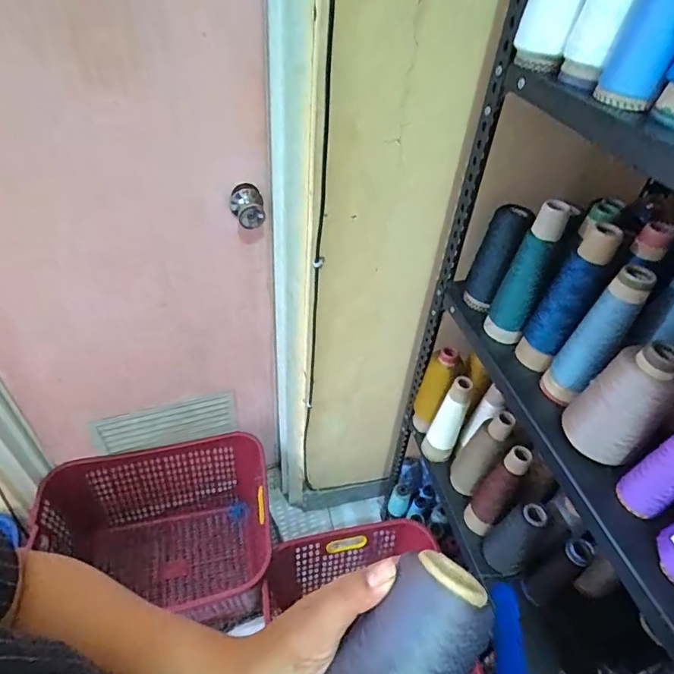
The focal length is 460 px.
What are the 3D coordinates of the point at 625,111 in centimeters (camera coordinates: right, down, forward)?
(30.3, -23.7, 48.5)

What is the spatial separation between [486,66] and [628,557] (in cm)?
80.8

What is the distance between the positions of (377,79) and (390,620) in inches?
25.55

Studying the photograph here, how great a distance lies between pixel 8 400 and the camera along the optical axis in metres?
0.993

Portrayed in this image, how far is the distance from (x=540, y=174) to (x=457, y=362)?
367mm

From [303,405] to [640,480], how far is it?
699mm

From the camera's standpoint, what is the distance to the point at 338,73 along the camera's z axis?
630 mm

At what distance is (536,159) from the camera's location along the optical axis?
2.520 ft

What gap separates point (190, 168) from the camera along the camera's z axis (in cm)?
70.4

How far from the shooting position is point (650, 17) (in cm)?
44.7

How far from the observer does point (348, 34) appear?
1.923 ft

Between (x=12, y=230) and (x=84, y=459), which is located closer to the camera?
(x=12, y=230)

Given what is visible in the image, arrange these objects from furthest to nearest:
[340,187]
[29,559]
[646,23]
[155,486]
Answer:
[155,486], [340,187], [646,23], [29,559]

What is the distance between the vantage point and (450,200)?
79.9cm

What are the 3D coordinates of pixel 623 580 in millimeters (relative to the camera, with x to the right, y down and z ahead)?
(482, 409, 776)

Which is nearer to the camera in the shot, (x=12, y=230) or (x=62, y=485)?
(x=12, y=230)

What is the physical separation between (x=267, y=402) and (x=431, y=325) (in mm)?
587

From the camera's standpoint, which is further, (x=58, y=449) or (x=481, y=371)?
(x=58, y=449)

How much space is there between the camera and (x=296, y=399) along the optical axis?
1.078 metres

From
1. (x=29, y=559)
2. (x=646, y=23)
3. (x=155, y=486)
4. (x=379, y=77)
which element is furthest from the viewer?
(x=155, y=486)

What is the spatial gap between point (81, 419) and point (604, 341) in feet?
3.722

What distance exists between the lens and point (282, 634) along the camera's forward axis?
24.9 cm

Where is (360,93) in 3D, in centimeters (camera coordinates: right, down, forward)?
(3.4, -34.4, 65.2)
